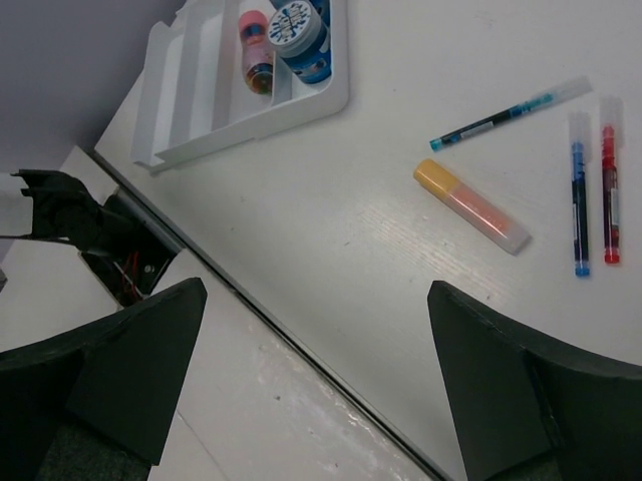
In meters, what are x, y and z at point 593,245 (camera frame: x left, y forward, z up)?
(-0.205, 0.304, -0.006)

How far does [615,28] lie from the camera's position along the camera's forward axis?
341mm

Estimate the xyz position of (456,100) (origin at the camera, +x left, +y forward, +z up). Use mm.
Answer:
(-128, 394, 138)

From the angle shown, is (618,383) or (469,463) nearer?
(618,383)

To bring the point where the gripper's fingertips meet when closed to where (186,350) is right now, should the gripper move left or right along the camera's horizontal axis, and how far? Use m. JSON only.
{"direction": "left", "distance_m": 0.043}

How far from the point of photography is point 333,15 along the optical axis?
0.463m

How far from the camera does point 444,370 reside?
0.130 m

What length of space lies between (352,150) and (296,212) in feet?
0.308

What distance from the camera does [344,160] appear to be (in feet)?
1.438

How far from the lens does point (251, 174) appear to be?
50.2 cm

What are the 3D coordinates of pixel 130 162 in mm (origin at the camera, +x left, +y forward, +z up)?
(326, 640, 123)

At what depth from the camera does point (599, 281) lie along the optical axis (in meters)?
0.296

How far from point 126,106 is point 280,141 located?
0.379 m

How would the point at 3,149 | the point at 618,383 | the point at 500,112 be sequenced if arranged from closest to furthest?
the point at 618,383
the point at 500,112
the point at 3,149

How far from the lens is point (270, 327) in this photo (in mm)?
423

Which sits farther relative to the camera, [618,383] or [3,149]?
[3,149]

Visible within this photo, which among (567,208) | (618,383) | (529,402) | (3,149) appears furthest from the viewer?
(3,149)

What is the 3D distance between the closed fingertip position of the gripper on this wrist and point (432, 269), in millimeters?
232

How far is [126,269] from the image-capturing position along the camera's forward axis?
551 mm

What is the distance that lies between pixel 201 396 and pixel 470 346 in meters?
0.405

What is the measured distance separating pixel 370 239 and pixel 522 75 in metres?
0.212

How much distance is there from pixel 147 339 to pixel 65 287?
2.107 ft

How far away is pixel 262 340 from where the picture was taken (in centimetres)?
41.9

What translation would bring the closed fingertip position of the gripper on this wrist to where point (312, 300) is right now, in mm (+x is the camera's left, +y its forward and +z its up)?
(12, 260, -46)

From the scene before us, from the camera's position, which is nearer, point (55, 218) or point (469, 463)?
point (469, 463)

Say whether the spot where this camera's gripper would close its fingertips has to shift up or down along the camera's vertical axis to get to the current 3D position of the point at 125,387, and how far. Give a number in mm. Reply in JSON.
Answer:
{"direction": "down", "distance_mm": 17}

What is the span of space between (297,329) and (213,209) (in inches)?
8.21
